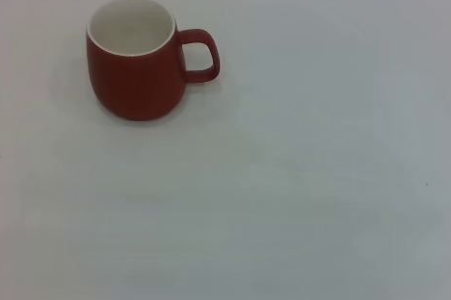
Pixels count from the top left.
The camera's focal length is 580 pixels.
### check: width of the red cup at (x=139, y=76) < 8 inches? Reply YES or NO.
YES

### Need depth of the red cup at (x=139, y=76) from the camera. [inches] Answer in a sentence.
From where the picture was taken, the red cup at (x=139, y=76) is about 20.5 inches away.

